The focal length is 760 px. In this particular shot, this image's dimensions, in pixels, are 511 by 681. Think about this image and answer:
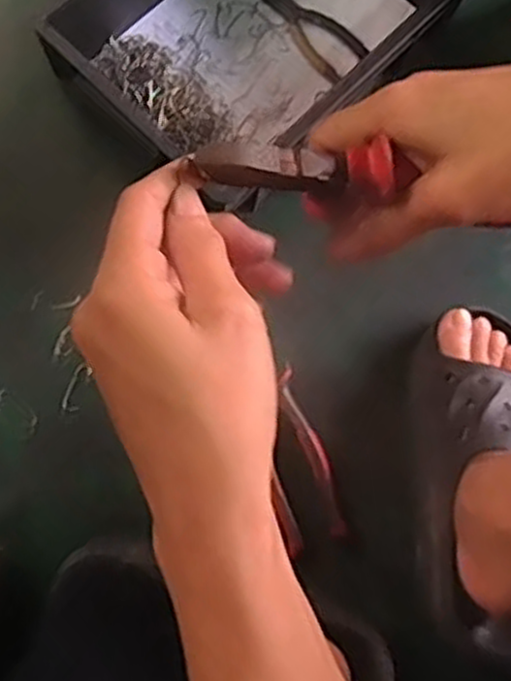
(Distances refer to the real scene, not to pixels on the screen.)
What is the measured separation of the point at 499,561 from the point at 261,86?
43.3 cm

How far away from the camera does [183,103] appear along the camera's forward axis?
691mm

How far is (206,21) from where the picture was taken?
0.723 m

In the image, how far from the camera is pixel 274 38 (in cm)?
72.7

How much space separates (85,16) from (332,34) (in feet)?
0.813

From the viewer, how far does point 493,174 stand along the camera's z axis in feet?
0.917

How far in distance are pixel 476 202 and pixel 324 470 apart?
1.292 ft

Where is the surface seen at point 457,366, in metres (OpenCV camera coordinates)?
(0.155, 0.012, 0.645)

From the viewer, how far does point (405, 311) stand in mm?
696

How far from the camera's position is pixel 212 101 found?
708 millimetres

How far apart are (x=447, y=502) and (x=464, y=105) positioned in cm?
38.6

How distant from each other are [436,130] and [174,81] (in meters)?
0.469

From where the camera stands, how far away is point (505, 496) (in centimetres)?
56.9

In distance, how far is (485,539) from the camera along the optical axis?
584 millimetres

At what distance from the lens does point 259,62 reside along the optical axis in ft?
2.370

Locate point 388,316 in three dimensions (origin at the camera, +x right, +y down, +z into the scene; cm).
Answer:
(11.3, -2.7, 69.4)

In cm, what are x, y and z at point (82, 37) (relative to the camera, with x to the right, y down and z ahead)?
(-16.8, -29.6, 69.2)
